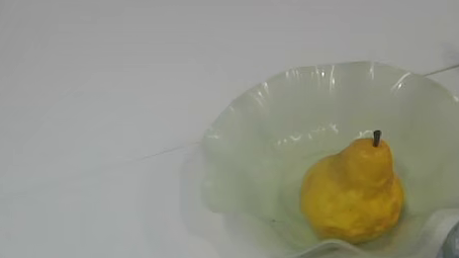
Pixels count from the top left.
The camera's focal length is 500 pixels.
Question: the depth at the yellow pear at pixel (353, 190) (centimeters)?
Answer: 34.9

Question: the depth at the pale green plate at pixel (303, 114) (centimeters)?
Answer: 47.4

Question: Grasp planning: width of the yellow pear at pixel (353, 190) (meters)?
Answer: 0.069

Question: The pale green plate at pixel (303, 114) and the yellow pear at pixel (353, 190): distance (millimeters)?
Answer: 142

